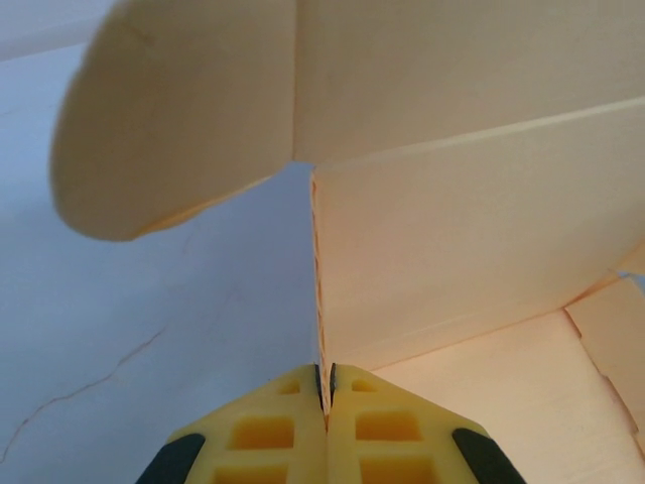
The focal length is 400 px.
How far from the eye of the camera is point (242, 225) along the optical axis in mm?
240

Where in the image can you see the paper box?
(454,232)

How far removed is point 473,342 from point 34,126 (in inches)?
12.57

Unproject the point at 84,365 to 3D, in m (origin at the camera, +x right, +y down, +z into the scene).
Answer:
(-0.117, 0.061, 0.191)

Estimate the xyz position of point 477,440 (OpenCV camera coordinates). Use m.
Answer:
(0.024, 0.030, 0.060)

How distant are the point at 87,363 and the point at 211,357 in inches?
2.36

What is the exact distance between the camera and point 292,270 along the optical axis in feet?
0.738

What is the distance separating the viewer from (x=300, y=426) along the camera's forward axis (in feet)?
0.216

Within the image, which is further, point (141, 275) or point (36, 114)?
point (36, 114)

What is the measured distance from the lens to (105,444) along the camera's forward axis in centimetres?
17.4

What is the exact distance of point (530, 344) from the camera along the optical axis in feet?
0.671

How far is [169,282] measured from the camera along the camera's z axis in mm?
217

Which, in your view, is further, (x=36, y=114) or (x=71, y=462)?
(x=36, y=114)

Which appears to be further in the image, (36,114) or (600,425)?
(36,114)

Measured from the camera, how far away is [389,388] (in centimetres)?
7.9

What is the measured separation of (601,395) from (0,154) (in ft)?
1.251

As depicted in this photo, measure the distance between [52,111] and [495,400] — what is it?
34.1 centimetres

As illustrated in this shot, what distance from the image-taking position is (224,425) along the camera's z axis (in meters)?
0.066
